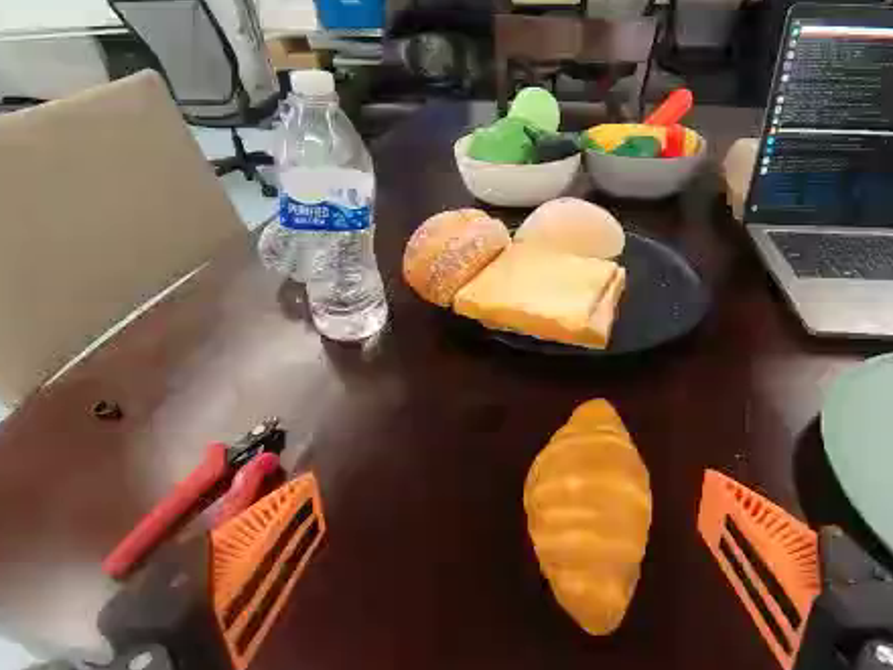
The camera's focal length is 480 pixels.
Can you tell whether the croissant is broader than 26 mm?
Yes
Give the depth of the croissant relative to the camera. Tell me briefly.
Maybe 235 mm.
